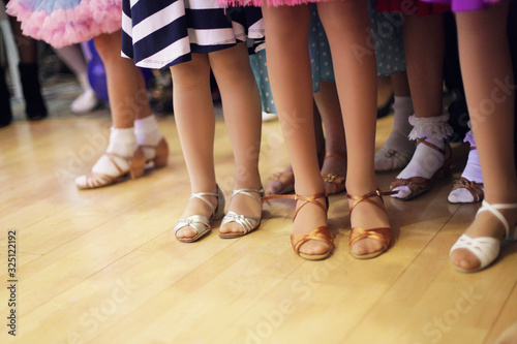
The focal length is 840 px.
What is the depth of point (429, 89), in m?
1.775
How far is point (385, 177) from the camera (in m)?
1.912
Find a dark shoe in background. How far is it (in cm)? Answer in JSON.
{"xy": [32, 92], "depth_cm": 319.7}
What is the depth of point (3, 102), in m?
3.143
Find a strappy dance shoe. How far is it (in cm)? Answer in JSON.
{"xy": [109, 179], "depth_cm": 211.4}
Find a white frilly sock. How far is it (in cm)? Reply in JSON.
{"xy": [424, 152], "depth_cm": 178.9}
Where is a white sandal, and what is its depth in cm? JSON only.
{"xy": [202, 219], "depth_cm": 168.4}
